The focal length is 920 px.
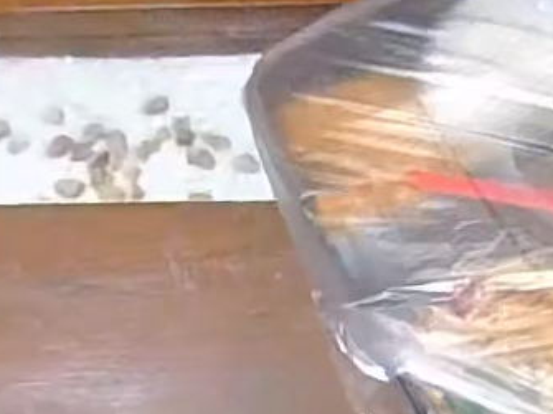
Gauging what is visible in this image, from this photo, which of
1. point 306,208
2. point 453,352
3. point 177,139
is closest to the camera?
point 453,352

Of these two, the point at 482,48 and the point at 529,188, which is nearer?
the point at 529,188

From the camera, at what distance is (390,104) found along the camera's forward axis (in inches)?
14.22

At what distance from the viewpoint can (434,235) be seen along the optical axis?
0.315 meters

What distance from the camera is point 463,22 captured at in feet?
1.224

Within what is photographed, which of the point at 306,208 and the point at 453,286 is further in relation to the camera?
the point at 306,208

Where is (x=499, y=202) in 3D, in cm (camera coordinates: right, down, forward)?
(7.7, -0.2, 31.5)

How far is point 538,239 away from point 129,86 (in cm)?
27.5

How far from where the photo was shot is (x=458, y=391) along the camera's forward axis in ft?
0.910

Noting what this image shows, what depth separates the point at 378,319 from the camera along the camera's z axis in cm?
30.4

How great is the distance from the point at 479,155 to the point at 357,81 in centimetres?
6.8

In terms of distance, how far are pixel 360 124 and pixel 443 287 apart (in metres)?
0.087

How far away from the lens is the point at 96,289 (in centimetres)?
42.2

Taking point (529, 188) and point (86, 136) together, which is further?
point (86, 136)

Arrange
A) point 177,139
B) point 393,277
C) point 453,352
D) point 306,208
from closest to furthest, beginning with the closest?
point 453,352 < point 393,277 < point 306,208 < point 177,139

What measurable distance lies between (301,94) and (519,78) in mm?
88

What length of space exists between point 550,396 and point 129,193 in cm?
26.6

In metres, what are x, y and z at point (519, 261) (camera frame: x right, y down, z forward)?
(0.080, 0.018, 0.297)

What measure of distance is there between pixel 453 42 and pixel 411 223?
8.9 cm

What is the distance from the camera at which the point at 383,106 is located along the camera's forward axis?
36.2cm

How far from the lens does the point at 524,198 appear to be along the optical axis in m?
0.312

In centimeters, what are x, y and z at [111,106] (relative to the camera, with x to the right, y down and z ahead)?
(-8.2, -5.1, 50.7)

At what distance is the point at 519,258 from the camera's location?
29.8 centimetres
